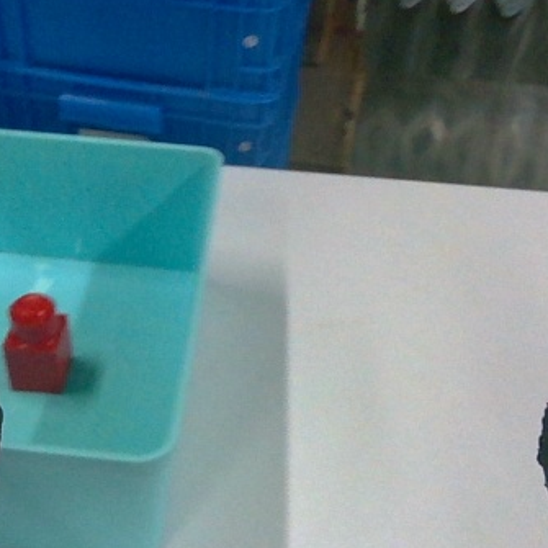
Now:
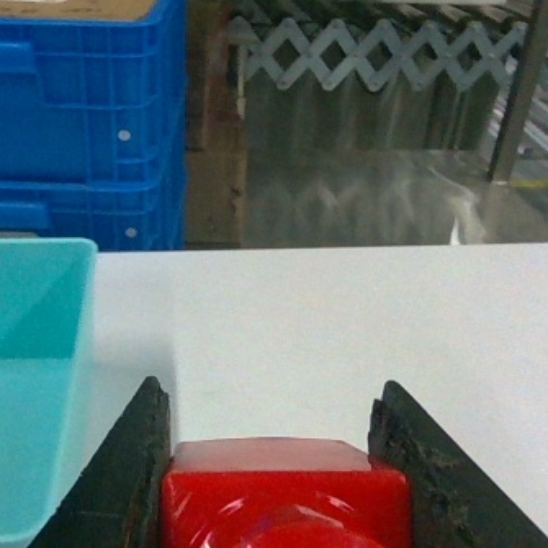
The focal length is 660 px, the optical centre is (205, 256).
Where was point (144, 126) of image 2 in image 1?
[273, 33]
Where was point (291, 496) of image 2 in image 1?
moved
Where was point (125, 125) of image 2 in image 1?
[253, 30]
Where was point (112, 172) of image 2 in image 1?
[233, 80]
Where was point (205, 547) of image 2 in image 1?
moved
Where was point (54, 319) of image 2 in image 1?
[169, 230]
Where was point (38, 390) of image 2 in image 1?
[147, 300]
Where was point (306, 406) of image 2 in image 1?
[424, 351]
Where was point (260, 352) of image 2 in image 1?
[378, 288]
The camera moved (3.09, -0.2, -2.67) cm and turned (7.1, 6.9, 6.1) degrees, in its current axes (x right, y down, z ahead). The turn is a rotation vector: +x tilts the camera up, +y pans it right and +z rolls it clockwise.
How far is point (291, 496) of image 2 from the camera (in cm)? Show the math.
Same point in image 1: it moved, so can't triangulate
Depth ≈ 7.9 cm
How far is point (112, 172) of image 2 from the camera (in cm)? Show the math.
Same point in image 1: (233, 80)
Lens distortion: small
With the camera's turn undone = (233, 80) rotated by (-7.1, -6.9, -6.1) degrees = (140, 167)
Disparity in x = 140 - 112 = 28 px
Pixels from centre = 140 - 205 = -65 px
Depth = (focal length · move right - pixels from centre · move ahead) / disparity = (660 · 3.09 - (-65) · (-2.67)) / 28 = (2039.4 - 173.55) / 28 = 1865.85 / 28 = 66.6 cm
